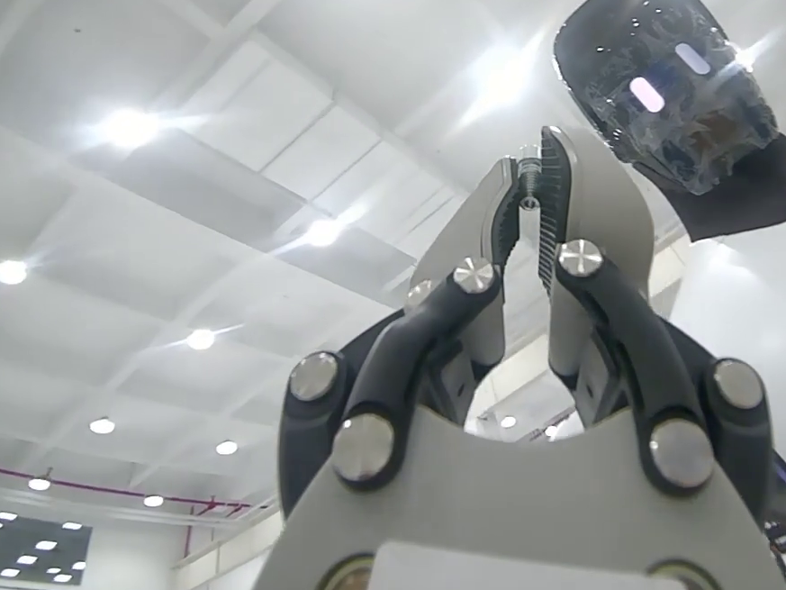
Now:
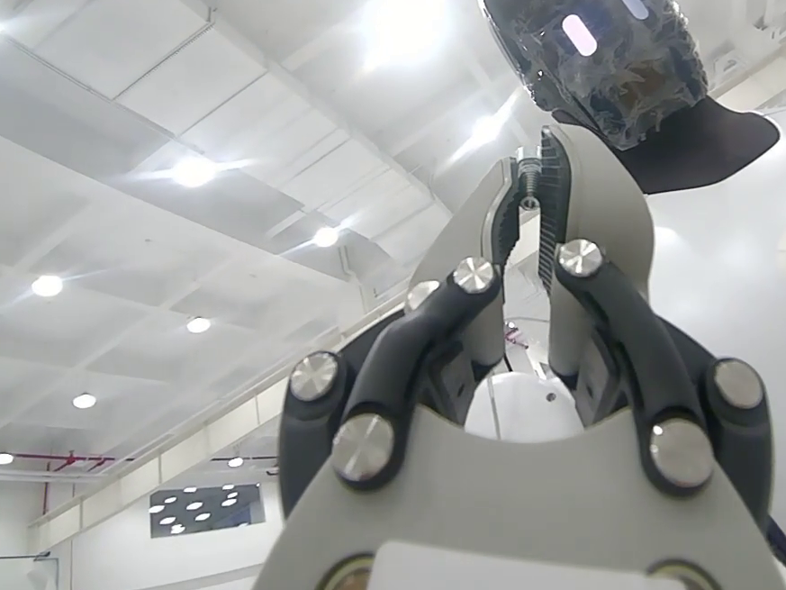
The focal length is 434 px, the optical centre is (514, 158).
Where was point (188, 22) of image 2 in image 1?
[317, 102]
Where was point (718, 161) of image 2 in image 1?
out of view
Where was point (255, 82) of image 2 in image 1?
[370, 149]
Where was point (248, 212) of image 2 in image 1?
[368, 268]
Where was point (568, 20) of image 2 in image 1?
[635, 82]
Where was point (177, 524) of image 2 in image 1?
hidden
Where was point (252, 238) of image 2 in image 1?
[371, 292]
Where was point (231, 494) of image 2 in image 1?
hidden
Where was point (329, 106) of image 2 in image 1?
[434, 166]
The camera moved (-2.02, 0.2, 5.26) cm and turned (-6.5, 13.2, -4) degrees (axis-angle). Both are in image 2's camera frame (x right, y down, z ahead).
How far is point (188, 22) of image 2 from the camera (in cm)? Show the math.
Match in image 1: (317, 102)
Lens distortion: too large to triangulate
Depth ~ 366.1 cm
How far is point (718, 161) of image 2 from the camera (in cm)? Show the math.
Match in image 1: out of view, so can't triangulate
Depth ~ 30.6 cm
